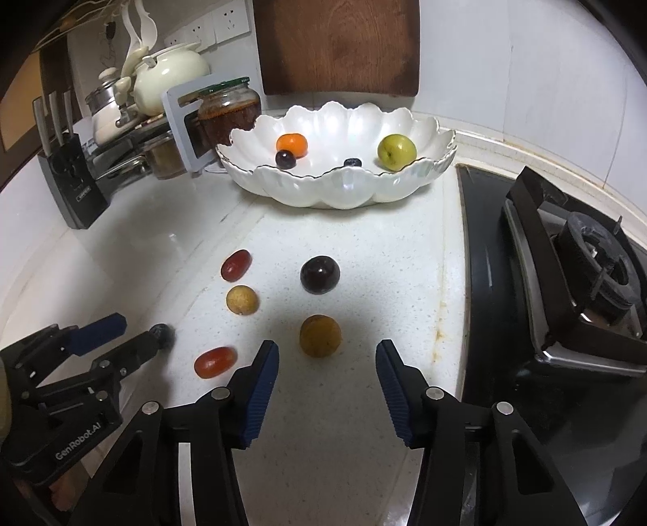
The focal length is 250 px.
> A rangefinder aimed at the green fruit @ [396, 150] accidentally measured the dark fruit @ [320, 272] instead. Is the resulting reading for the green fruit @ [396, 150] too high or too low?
Too low
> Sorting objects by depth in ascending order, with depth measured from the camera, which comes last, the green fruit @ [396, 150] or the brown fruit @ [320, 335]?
The green fruit
